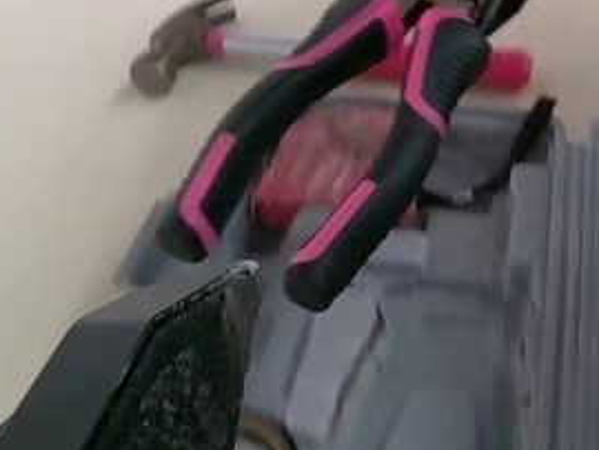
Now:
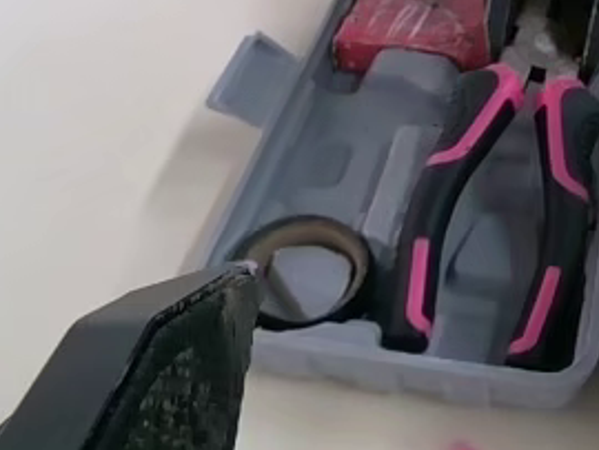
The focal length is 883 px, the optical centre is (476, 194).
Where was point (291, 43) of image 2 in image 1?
hidden
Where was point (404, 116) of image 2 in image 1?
hidden
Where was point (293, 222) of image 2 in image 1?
hidden
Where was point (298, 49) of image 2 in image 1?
hidden
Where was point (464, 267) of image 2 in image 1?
out of view
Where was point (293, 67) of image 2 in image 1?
hidden
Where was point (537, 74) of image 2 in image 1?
moved
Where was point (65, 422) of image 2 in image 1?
on the gripper
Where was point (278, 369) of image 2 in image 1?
out of view
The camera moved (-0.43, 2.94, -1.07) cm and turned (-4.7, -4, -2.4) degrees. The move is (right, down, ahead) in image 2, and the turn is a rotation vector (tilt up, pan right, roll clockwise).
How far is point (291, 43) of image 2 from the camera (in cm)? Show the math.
Same point in image 1: hidden, so can't triangulate
Depth by eye ≈ 35.2 cm
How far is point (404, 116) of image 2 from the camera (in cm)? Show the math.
Same point in image 1: hidden, so can't triangulate
Depth by eye ≈ 30.0 cm
